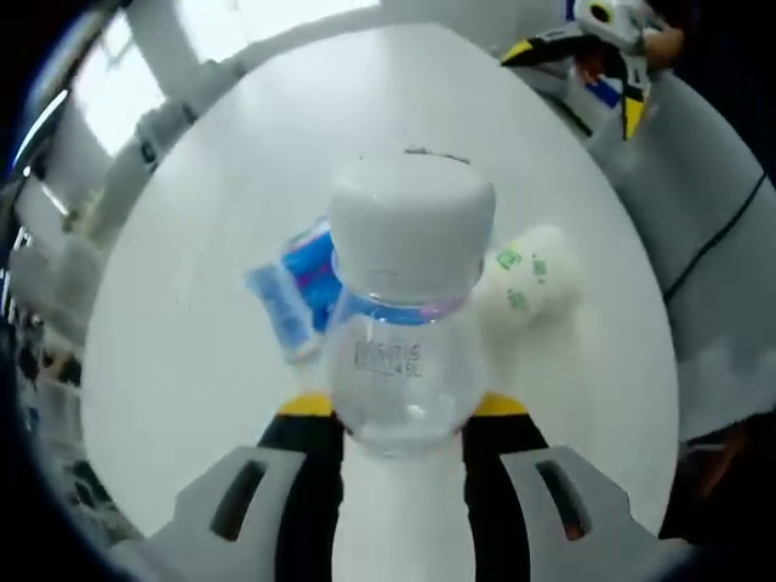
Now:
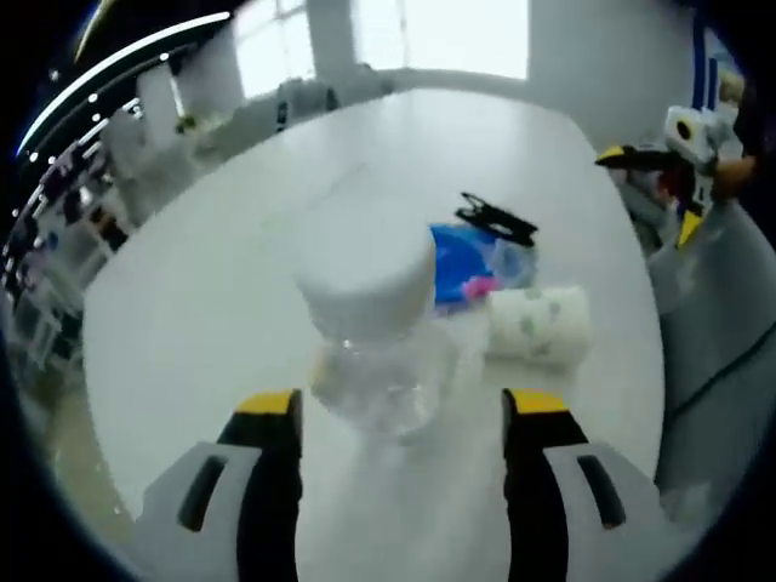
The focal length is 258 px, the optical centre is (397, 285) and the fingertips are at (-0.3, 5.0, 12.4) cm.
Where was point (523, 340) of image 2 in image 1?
[516, 316]
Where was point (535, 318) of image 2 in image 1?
[523, 288]
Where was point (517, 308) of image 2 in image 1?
[500, 286]
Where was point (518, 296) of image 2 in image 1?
[494, 269]
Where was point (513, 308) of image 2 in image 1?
[494, 289]
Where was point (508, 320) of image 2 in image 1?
[495, 306]
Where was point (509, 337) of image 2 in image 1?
[502, 320]
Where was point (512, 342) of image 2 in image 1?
[506, 324]
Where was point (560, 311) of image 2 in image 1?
[546, 268]
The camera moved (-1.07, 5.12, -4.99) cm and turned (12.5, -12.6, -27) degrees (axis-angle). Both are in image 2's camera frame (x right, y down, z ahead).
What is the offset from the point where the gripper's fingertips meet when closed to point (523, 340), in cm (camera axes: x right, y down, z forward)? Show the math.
In image 1: (516, 316)
Lens distortion: small
Corrected for the turn = (516, 316) rotated by (-12.5, 12.6, 27) degrees = (556, 461)
Shift in y = 461 - 340 = 121 px
Pixels from centre = 461 - 285 = 176 px
Depth = (focal length · move down - pixels from centre · move ahead) / shift = (258 · 5.12 - 176 · (-4.99)) / 121 = (1320.96 - (-878.24)) / 121 = 2199.2 / 121 = 18.2 cm
Right of the camera ≈ 9.8 cm
Down from the camera ≈ 4.3 cm
Offset = (right, down, depth) - fingertips = (9.8, 4.3, 18.2) - (-0.3, 5.0, 12.4) = (10.1, -0.7, 5.8) cm
Would closing now pinch that exact spot? no
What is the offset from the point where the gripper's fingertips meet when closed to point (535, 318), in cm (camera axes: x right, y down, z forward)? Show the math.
In image 1: (523, 288)
Lens distortion: large, but it has little effect on this depth
Corrected for the turn = (523, 288) rotated by (-12.5, 12.6, 27) degrees = (577, 433)
Shift in y = 433 - 318 = 115 px
Pixels from centre = 433 - 285 = 148 px
Depth = (focal length · move down - pixels from centre · move ahead) / shift = (258 · 5.12 - 148 · (-4.99)) / 115 = (1320.96 - (-738.52)) / 115 = 2059.48 / 115 = 17.9 cm
Right of the camera ≈ 10.7 cm
Down from the camera ≈ 2.6 cm
Offset = (right, down, depth) - fingertips = (10.7, 2.6, 17.9) - (-0.3, 5.0, 12.4) = (11.0, -2.4, 5.5) cm
Would closing now pinch that exact spot? no
